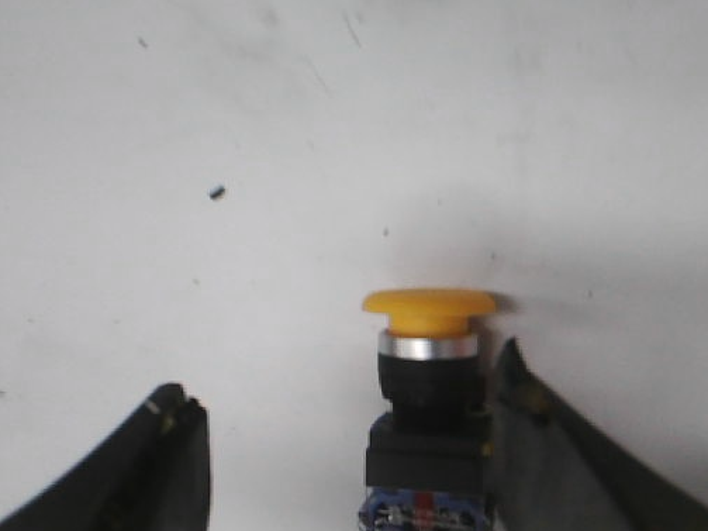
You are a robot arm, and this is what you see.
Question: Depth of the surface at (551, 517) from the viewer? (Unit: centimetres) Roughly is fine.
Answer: 9 cm, roughly.

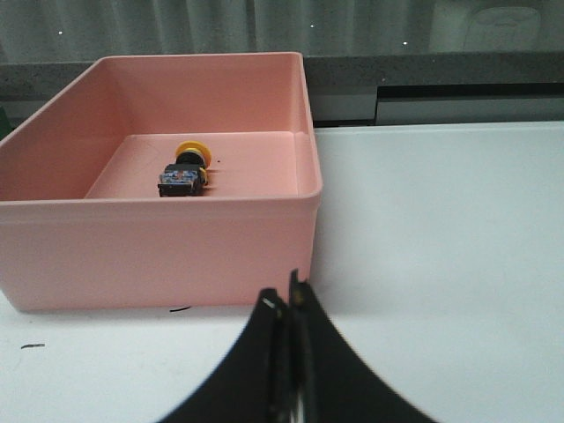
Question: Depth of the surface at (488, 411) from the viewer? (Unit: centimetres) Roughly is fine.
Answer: 25 cm, roughly.

